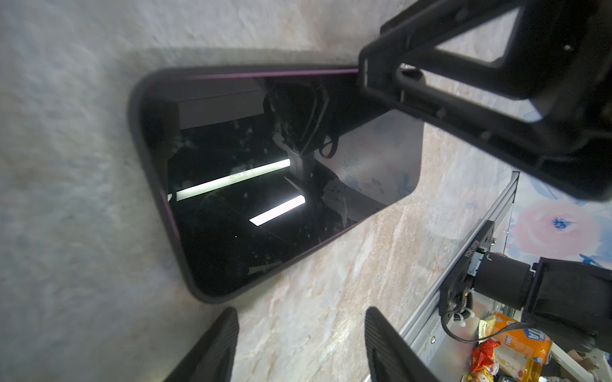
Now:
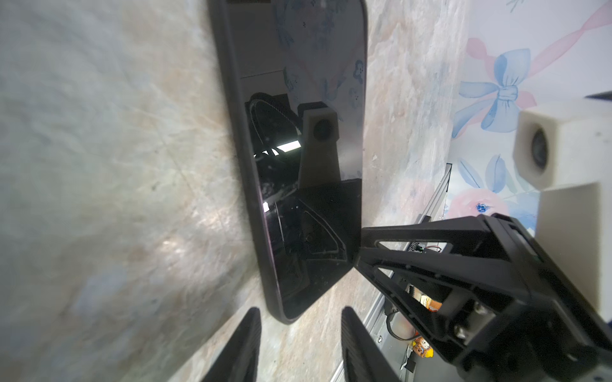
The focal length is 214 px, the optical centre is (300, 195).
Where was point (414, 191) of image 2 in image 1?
[476, 184]
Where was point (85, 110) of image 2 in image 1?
[262, 12]
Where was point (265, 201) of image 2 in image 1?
moved
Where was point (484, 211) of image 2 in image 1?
[564, 228]
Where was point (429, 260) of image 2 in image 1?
moved
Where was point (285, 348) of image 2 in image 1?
[348, 284]
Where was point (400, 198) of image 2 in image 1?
[461, 184]
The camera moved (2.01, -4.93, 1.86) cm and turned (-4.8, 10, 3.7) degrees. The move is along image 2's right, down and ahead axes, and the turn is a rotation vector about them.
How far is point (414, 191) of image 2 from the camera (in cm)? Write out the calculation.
Match in image 1: (476, 184)
Lens distortion: small
With the camera's turn undone = (476, 184) rotated by (4.8, -10, -3.7) degrees = (421, 159)
Disparity in y = 159 - 191 = -32 px
Pixels from centre = 159 - 195 = -36 px
Depth = (focal length * move down - pixels from centre * move ahead) / disparity = (214 * (-4.93) - (-36) * 1.86) / (-32) = (-1055.02 - (-66.96)) / (-32) = -988.06 / (-32) = 30.9 cm
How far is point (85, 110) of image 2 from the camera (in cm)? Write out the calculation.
Match in image 1: (262, 12)
Lens distortion: small, but non-square pixels can throw off triangulation
Estimated depth ~ 5.1 cm
